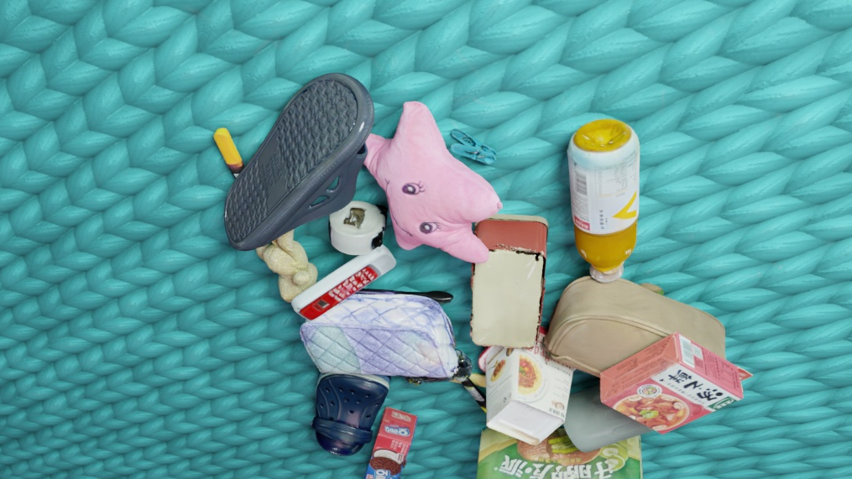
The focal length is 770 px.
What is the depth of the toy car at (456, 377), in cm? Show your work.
Edges: (409, 382), (464, 353)
Real span across the line of sight ≈ 8.8 cm
Apparent span = sqrt((464 - 409)^2 + (382 - 353)^2) = 62 px
Depth = focal length * real span / apparent span = 770 * 8.8 / 62 = 109.3 cm
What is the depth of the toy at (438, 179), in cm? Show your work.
Edges: (371, 133), (479, 264)
Real span across the line of sight ≈ 17.7 cm
Apparent span = sqrt((479 - 371)^2 + (264 - 133)^2) = 170 px
Depth = focal length * real span / apparent span = 770 * 17.7 / 170 = 80.2 cm
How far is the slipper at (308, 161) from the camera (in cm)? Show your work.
Edges: (355, 78), (238, 250)
Real span across the line of sight ≈ 22.5 cm
Apparent span = sqrt((355 - 238)^2 + (250 - 78)^2) = 208 px
Depth = focal length * real span / apparent span = 770 * 22.5 / 208 = 83.3 cm
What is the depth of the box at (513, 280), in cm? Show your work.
Edges: (513, 215), (505, 347)
Real span across the line of sight ≈ 15.7 cm
Apparent span = sqrt((513 - 505)^2 + (347 - 215)^2) = 132 px
Depth = focal length * real span / apparent span = 770 * 15.7 / 132 = 91.6 cm
